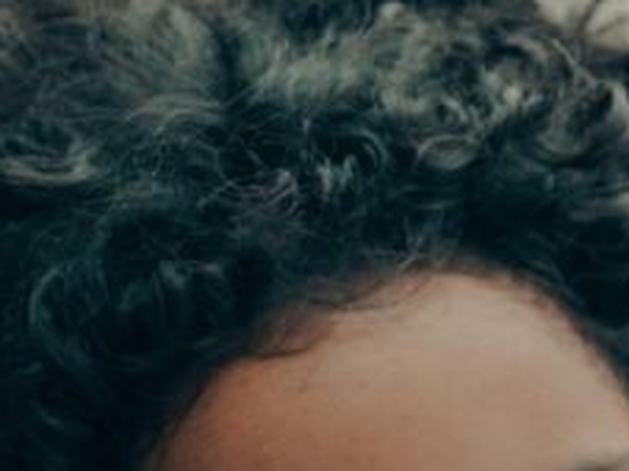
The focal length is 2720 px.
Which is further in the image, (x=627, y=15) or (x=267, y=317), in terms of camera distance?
(x=627, y=15)

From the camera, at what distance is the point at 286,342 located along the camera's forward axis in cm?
92

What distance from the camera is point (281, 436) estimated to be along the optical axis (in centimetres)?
89

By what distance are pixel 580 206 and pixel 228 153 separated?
0.14m

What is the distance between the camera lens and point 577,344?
974 millimetres

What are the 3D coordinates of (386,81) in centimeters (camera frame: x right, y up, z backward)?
(3, 6, -101)

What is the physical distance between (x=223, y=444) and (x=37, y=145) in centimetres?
16

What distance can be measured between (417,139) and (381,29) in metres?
0.07

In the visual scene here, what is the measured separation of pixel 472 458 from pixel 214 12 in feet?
0.84

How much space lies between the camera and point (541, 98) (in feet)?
3.41

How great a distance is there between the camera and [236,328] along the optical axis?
0.93m

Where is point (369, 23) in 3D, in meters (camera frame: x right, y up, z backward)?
(0.02, 0.08, -1.06)

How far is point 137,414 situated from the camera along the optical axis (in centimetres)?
95

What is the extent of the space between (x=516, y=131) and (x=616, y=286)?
0.24 ft

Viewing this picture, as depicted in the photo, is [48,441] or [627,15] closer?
[48,441]

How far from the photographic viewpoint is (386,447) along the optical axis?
34.5 inches

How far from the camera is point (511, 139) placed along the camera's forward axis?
102 centimetres

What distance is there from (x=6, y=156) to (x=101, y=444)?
4.7 inches

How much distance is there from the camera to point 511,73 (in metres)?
1.05

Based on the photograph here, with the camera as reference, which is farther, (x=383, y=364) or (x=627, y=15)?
(x=627, y=15)

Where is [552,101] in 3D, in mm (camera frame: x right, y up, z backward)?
(92, 52, -1043)
